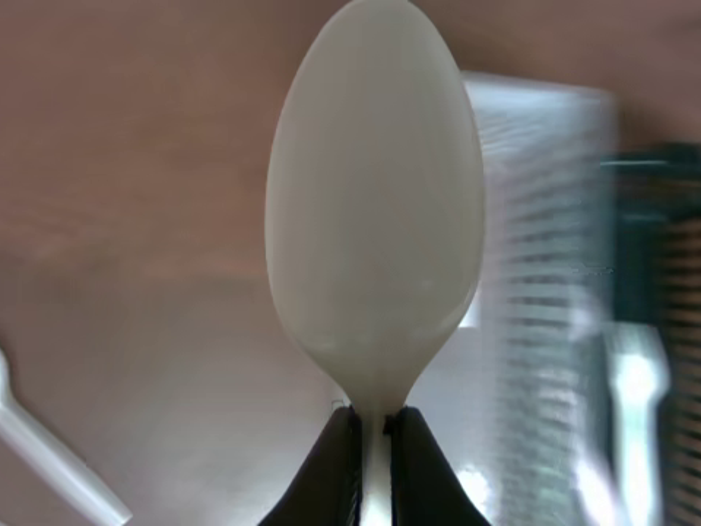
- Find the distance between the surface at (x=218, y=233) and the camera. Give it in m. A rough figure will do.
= 0.33
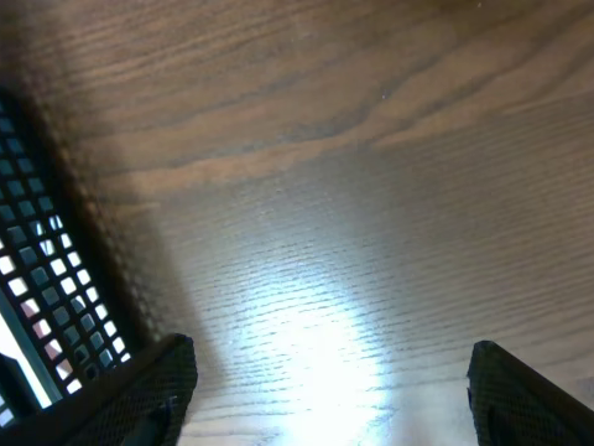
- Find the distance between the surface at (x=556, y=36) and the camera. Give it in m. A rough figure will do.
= 0.21
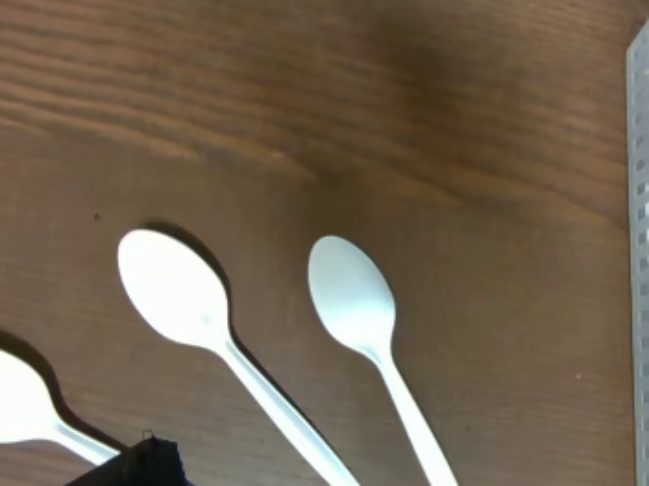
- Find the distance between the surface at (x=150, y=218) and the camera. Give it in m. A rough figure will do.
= 0.32
